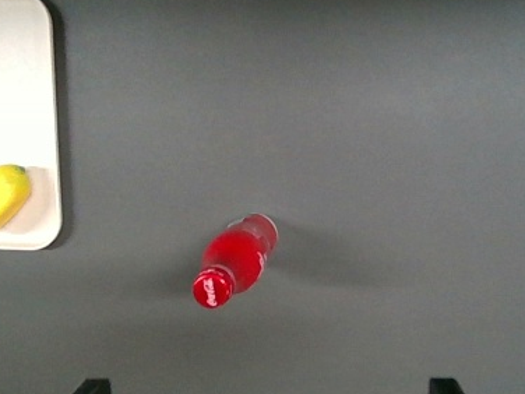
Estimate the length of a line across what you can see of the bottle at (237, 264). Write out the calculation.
Actual size ≈ 5.1 cm
Endpoints: (213, 240), (255, 281)
Size in the image = √((255 - 213)² + (281 - 240)²) = 59 px
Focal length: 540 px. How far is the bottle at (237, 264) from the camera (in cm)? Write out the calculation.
Depth = focal length × actual size / size in the image = 540 × 5.1 / 59 = 46.7 cm
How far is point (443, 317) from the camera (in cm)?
56.3
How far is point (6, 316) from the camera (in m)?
0.584
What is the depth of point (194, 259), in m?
0.566
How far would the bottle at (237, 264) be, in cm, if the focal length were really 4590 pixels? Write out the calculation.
Depth = focal length × actual size / size in the image = 4590 × 5.1 / 59 = 396.8 cm
